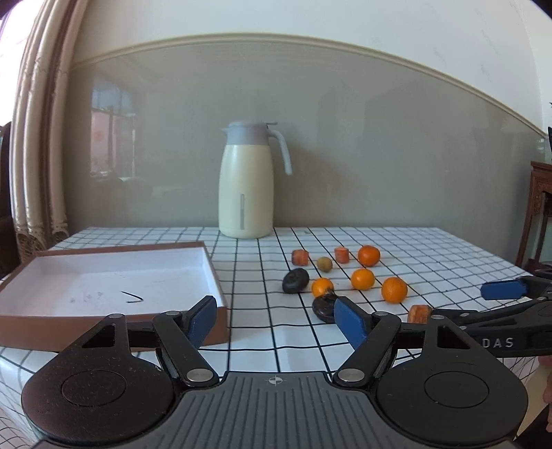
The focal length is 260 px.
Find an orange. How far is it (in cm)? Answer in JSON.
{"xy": [393, 289], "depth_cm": 32.9}
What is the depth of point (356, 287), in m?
0.373
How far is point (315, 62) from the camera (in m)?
0.616
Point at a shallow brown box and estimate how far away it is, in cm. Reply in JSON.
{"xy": [62, 292], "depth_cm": 29.1}
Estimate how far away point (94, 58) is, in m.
0.519
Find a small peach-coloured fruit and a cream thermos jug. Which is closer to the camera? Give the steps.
Small peach-coloured fruit: pixel (368, 255), depth ≈ 45.5 cm
Cream thermos jug: pixel (246, 183), depth ≈ 56.2 cm
Depths: 45.5 < 56.2
Answer: small peach-coloured fruit
